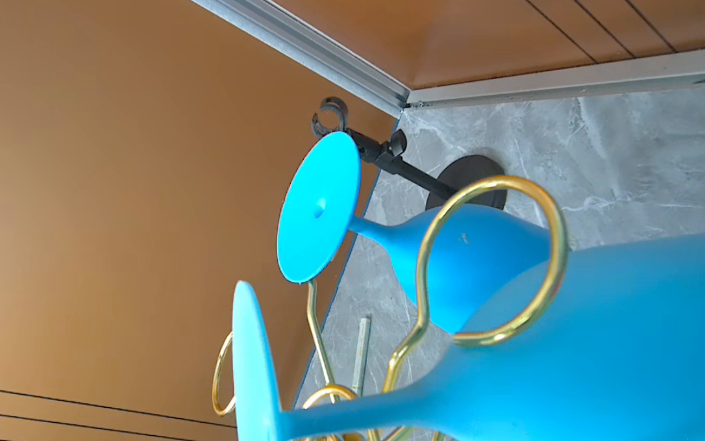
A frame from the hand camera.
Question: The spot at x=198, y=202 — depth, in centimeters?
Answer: 66.9 centimeters, roughly.

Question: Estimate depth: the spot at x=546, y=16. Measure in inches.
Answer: That's 18.9 inches.

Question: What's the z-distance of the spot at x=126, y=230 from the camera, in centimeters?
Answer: The camera is 61.9 centimeters from the spot at x=126, y=230.

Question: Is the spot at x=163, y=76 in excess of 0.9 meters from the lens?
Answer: No

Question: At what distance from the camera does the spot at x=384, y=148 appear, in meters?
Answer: That's 0.487 meters.

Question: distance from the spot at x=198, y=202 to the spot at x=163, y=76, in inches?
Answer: Best guess: 7.2 inches.

